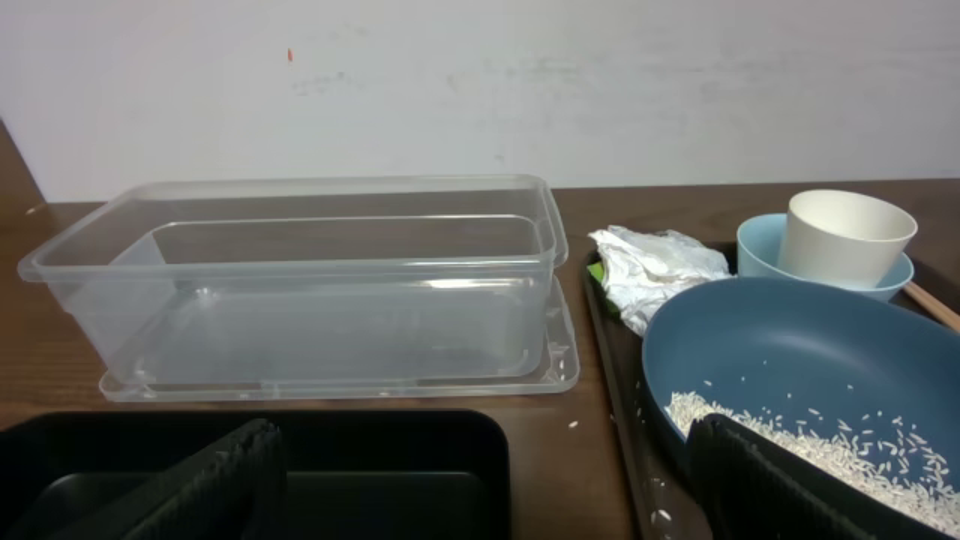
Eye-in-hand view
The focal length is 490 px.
**Question:** If someone accidentally deleted half the image and the part of the bowl at column 761, row 231 survived, which half went, left or right?
a. right b. left
**Answer:** b. left

**Question:** Would lifting the bowl at column 761, row 231 straight up in the picture leave it on the left side of the image?
a. no b. yes
**Answer:** a. no

